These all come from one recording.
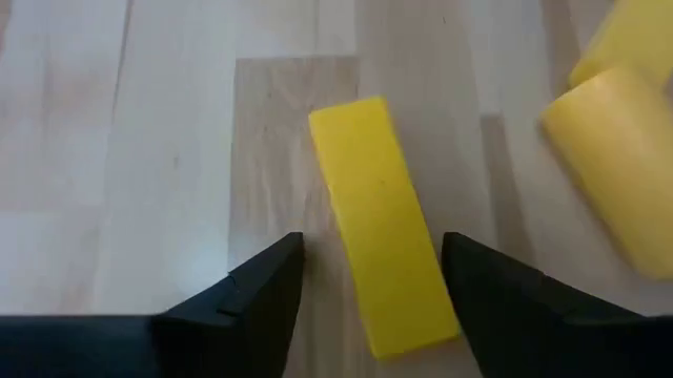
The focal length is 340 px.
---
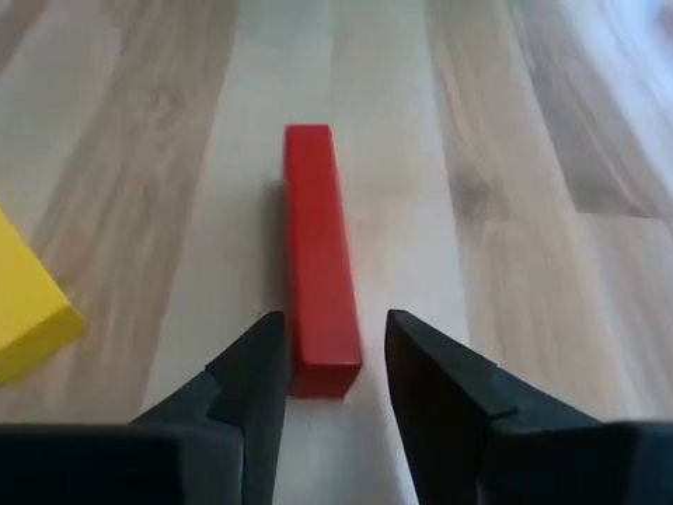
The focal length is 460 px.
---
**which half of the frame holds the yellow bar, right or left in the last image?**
Left.

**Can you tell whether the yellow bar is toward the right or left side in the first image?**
Right.

